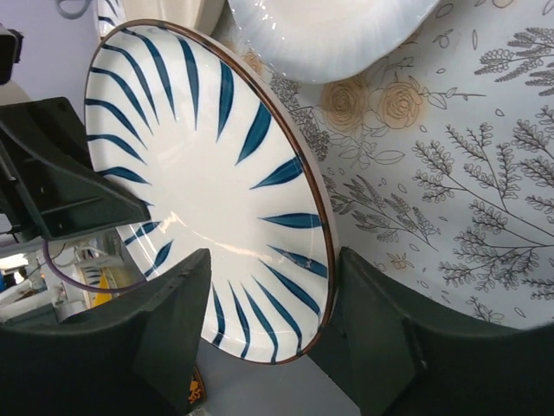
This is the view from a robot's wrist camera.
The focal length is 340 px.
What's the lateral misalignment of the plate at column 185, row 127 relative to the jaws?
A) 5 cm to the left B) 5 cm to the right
A) 5 cm to the left
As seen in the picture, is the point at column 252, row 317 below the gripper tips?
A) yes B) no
A) yes
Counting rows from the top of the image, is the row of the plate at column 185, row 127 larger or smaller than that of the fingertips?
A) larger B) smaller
B) smaller
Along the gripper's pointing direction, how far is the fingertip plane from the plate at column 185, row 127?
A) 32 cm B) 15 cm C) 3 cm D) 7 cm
D) 7 cm
